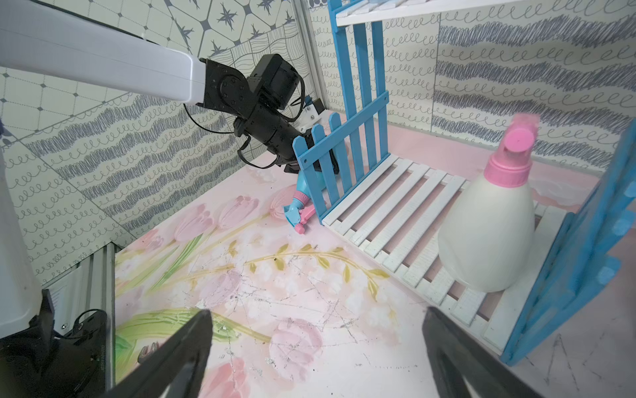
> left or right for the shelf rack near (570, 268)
right
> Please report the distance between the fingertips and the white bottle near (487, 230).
about 0.201 meters
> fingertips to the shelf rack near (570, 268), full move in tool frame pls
0.172 meters to the right / 0.021 meters down / 0.052 meters forward
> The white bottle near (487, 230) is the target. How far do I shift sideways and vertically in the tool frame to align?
0.162 meters to the right / 0.035 meters down
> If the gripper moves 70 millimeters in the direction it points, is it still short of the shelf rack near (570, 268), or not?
no
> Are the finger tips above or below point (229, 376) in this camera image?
above
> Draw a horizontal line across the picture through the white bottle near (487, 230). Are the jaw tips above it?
no
